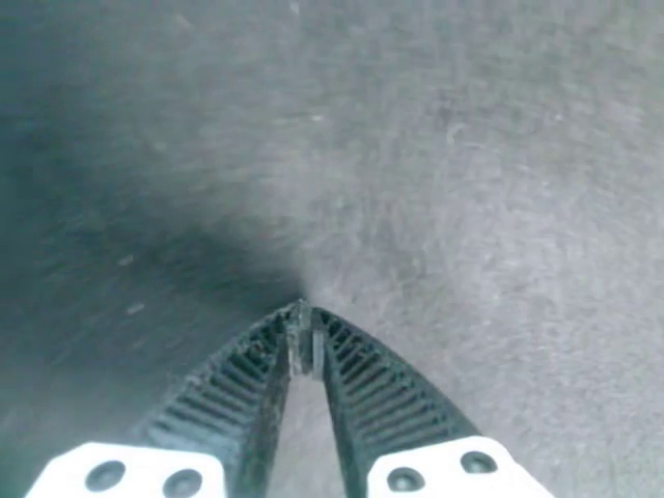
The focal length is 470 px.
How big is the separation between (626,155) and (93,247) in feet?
0.499

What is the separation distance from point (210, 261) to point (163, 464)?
6.6cm

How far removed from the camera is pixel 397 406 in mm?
106

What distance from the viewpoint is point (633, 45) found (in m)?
0.121

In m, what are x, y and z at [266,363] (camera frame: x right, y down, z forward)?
(-0.020, 0.029, 0.117)

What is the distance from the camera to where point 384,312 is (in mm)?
150

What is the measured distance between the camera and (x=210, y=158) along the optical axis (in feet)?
0.429

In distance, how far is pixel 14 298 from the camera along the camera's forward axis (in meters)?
0.134

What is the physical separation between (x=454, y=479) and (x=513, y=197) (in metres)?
0.081

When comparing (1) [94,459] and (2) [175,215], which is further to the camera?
(2) [175,215]

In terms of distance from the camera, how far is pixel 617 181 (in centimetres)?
13.4

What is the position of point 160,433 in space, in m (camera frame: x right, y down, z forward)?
(-0.037, 0.037, 0.095)

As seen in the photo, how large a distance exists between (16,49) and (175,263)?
6.5 cm

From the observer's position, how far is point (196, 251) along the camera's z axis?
0.454ft

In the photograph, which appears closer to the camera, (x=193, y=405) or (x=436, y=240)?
(x=193, y=405)

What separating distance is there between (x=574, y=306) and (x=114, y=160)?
142 mm

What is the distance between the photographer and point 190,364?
14.6 centimetres

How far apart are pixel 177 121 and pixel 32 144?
3.7cm

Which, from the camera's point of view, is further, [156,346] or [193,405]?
[156,346]

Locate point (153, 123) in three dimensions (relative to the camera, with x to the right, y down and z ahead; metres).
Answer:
(-0.051, -0.034, 0.126)

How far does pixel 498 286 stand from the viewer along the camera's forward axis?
0.152 meters
